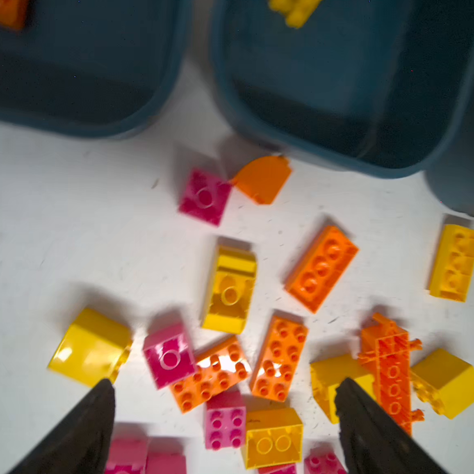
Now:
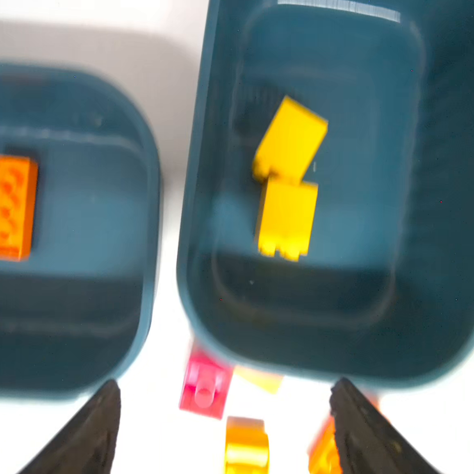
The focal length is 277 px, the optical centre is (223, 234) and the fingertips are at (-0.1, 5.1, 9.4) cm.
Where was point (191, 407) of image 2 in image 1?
[189, 210]
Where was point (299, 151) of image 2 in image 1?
out of view
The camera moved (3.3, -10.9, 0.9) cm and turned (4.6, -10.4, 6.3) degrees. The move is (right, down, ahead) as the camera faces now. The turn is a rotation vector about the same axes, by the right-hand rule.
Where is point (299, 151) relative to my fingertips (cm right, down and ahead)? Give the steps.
Same point in image 1: out of view, so can't triangulate
Depth by eye ≈ 17.4 cm
Right of the camera ≈ 4.8 cm
Down from the camera ≈ -4.9 cm
From the fingertips = (right, down, depth) − fingertips = (4.8, -4.9, 17.4) − (-0.1, 5.1, 9.4) = (4.9, -10.0, 8.0) cm
If I closed now, would that point be between the fingertips? no
